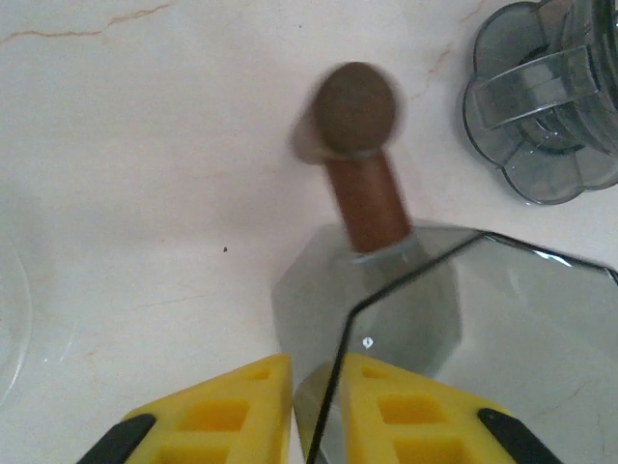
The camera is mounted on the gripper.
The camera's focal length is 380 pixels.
camera proximity the surface at x=93, y=73 vs the smoky tumbler at x=454, y=319	the surface at x=93, y=73
the surface at x=249, y=350 distance from lens	166 millimetres
spatial distance the surface at x=70, y=413 to the smoky tumbler at x=454, y=319	173 millimetres
